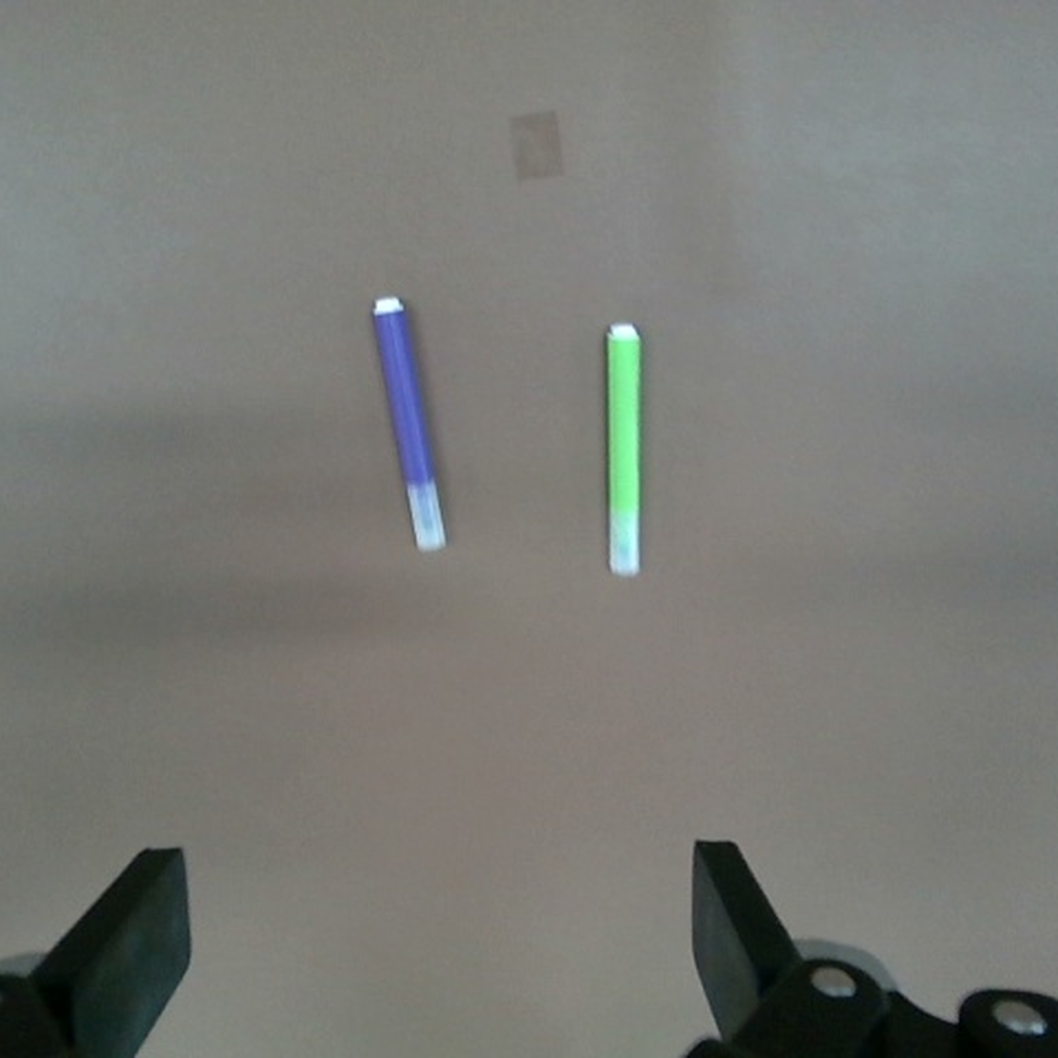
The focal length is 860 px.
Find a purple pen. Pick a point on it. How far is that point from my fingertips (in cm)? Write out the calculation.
Where the fingertips would meet: at (444, 861), depth ≈ 16.4 cm
Purple pen: at (391, 320), depth ≈ 43.4 cm
Ahead = object depth - fingertip depth = 43.4 - 16.4 = 27.0 cm
Right of the fingertips ≈ -4.4 cm
Down from the fingertips ≈ -17.3 cm
Straight-line distance = sqrt(ahead^2 + right^2 + down^2) = sqrt(27.0^2 + (-4.4)^2 + (-17.3)^2) = 32.4 cm
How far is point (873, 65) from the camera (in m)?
0.409
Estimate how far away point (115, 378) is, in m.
0.450
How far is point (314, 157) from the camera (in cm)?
42.0
